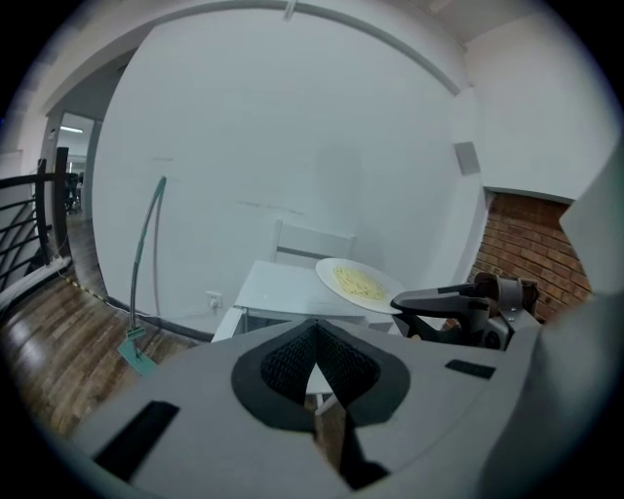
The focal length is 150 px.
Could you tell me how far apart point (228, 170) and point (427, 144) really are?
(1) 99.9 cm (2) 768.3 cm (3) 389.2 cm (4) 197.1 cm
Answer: 1
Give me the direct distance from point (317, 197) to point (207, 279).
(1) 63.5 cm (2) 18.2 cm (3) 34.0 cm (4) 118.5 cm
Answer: 1
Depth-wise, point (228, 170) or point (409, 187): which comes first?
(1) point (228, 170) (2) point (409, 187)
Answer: 1
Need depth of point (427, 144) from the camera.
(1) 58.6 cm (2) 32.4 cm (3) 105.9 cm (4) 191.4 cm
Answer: 1
